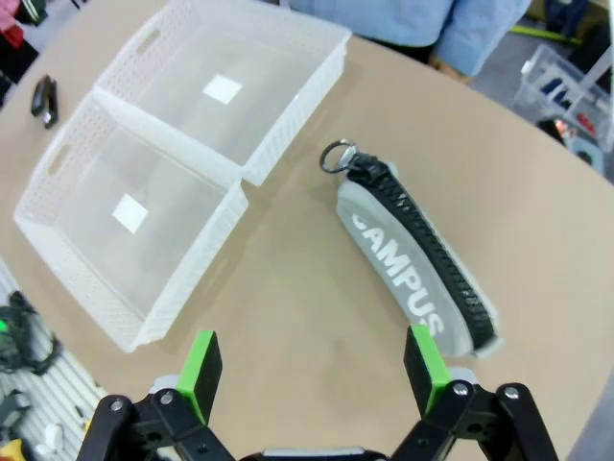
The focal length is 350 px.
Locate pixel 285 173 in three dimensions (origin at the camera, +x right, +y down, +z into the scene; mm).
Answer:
(-26, -76, 407)

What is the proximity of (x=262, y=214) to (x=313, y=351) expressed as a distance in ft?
0.54

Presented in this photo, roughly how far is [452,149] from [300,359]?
301mm

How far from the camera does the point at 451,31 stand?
0.42 m

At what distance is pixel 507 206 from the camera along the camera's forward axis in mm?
365

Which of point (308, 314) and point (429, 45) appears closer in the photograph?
point (308, 314)

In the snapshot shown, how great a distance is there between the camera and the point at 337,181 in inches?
15.63

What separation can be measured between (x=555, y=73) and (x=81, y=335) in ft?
6.64

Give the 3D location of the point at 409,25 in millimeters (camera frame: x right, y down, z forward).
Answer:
(149, -311, 432)

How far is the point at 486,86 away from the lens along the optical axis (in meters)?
1.41

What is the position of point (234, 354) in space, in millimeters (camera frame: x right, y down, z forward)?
(-81, 130, 368)

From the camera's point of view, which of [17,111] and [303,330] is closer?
[303,330]

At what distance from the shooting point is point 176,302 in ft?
1.16

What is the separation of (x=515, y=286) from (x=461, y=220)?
100 millimetres

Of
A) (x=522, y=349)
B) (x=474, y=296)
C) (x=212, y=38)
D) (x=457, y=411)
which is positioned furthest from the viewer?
(x=212, y=38)

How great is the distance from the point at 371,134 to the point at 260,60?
197 millimetres

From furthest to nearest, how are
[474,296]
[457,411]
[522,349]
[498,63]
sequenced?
[498,63] > [522,349] > [474,296] > [457,411]

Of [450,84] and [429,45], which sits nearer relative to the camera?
[450,84]

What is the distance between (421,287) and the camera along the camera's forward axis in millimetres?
313

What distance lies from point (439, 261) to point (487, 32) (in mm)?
367

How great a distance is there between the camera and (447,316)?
0.925 feet

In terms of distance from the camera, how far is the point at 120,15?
0.53 metres

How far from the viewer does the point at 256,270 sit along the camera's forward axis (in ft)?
1.26
